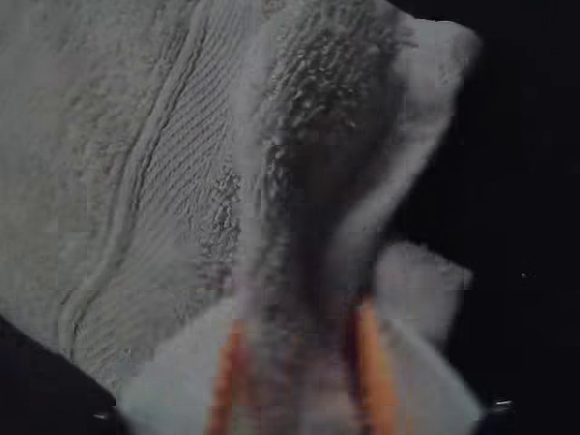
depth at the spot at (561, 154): 0.096 m
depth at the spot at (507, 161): 0.101 m
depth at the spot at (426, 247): 0.107 m
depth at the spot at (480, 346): 0.101 m
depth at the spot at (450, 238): 0.105 m
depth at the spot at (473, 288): 0.102 m
